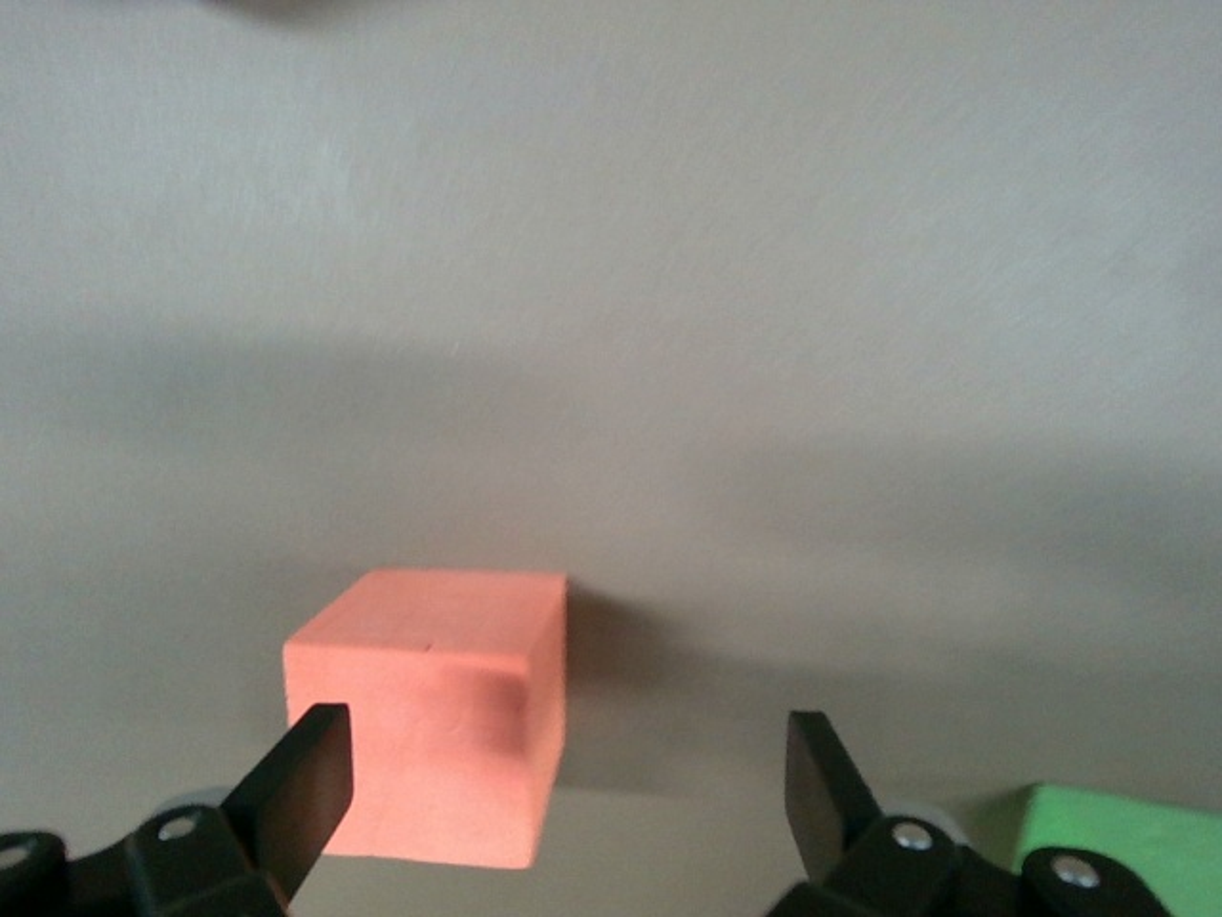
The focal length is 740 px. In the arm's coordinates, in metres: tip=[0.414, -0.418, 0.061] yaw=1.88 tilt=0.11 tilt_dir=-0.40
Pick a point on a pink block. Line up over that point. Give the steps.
Pink block: at (443, 660)
Spot straight below the gripper: (600, 627)
Offset right in the picture ≈ -0.032 m
Offset up in the picture ≈ 0.014 m (measured parallel to the ground, though from here the point appears below the landing spot)
Picture right, in the arm's axes = (cos(yaw), sin(yaw)) = (cos(1.88), sin(1.88)) = (-0.304, 0.953)
Picture up, in the arm's axes = (-sin(yaw), cos(yaw)) = (-0.953, -0.304)
Move = offset right × picture right + offset up × picture up = -0.032 × (-0.304, 0.953) + 0.014 × (-0.953, -0.304) = (-0.004, -0.035) m
New position = tip + move = (0.414, -0.418) + (-0.004, -0.035) = (0.410, -0.453) m
Length of the move = √((-0.004)² + (-0.035)²) = 0.035 m
Lined up before the move (within 0.02 m)? 0.035 ≥ 0.02, so no
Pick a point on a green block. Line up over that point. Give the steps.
Green block: at (1169, 845)
Spot straight below the gripper: (600, 627)
Offset right in the picture ≈ 0.172 m
Offset up in the picture ≈ -0.064 m
Picture right, in the arm's axes = (cos(yaw), sin(yaw)) = (cos(1.88), sin(1.88)) = (-0.304, 0.953)
Picture up, in the arm's axes = (-sin(yaw), cos(yaw)) = (-0.953, -0.304)
Move = offset right × picture right + offset up × picture up = 0.172 × (-0.304, 0.953) + (-0.064) × (-0.953, -0.304) = (0.009, 0.183) m
New position = tip + move = (0.414, -0.418) + (0.009, 0.183) = (0.423, -0.235) m
Length of the move = √(0.009² + 0.183²) = 0.183 m
Lined up before the move (within 0.02 m)? 0.183 ≥ 0.02, so no
